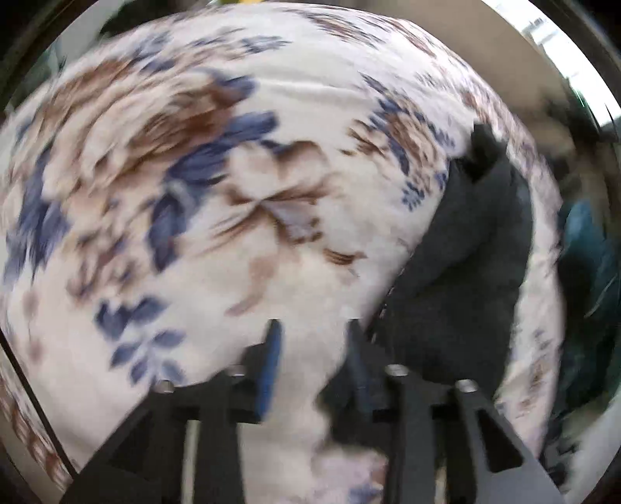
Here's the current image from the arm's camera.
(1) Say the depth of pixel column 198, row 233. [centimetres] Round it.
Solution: about 16 cm
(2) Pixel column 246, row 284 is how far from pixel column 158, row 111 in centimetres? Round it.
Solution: about 19 cm
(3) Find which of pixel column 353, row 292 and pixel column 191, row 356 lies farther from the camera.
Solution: pixel column 353, row 292
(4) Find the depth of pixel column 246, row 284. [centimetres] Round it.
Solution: about 16 cm
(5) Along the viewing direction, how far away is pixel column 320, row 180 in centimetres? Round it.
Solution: about 20 cm
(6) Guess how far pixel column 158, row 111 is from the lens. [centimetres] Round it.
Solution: about 16 cm
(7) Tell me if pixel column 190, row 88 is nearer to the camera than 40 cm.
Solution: yes
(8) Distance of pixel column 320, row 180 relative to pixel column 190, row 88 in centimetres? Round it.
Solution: about 17 cm
